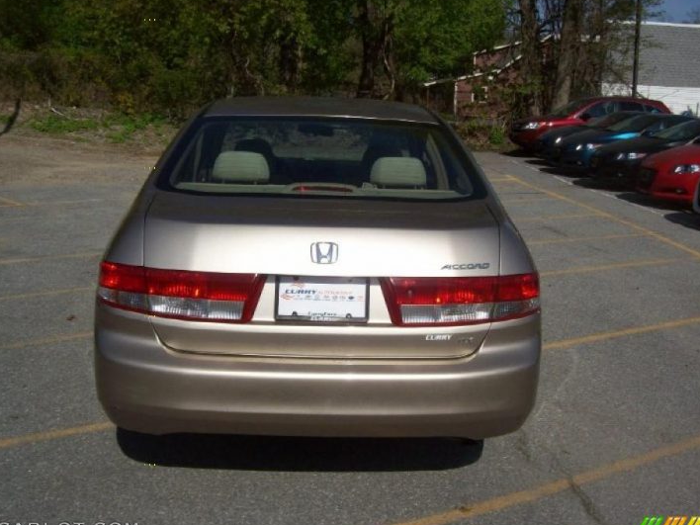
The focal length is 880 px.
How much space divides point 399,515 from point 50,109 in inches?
887

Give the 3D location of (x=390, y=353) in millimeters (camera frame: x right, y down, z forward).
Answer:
(155, 353, 3410)

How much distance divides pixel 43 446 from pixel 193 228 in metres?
1.54

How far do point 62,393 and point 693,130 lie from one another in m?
14.5

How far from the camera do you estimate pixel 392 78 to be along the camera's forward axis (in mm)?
29977

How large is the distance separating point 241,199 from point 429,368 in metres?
1.07

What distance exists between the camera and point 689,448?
14.6 feet

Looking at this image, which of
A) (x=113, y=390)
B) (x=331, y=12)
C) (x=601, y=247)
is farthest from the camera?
(x=331, y=12)

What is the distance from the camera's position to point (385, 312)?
3393 millimetres

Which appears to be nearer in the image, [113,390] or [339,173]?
[113,390]

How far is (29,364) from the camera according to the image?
541cm

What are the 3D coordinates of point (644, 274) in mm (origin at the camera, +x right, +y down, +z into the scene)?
(2948, 119, 8831)

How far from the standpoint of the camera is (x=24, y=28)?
37.8 m

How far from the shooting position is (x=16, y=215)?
1139 cm

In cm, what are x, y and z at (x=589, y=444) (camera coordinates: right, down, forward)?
(122, 92, 447)

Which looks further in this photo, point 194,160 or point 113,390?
point 194,160

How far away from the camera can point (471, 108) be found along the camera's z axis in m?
26.3

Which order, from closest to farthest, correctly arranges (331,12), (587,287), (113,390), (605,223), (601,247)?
(113,390), (587,287), (601,247), (605,223), (331,12)

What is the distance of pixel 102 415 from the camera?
4.59 metres

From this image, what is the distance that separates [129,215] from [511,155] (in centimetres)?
2099

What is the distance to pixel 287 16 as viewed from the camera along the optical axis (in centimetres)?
2526

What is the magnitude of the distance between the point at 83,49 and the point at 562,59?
1580cm
